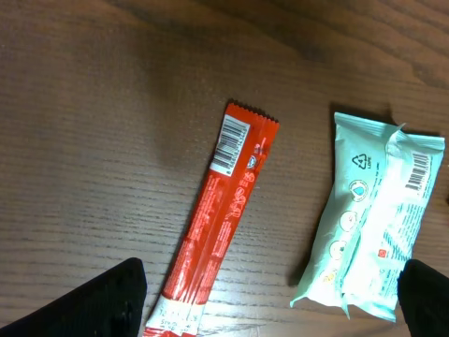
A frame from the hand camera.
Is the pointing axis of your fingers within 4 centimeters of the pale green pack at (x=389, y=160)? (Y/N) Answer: N
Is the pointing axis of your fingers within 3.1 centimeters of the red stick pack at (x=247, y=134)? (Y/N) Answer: Y
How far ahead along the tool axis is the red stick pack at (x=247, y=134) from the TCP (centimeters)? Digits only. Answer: 10.0
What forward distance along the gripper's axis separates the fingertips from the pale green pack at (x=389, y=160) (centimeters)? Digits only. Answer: 9.7
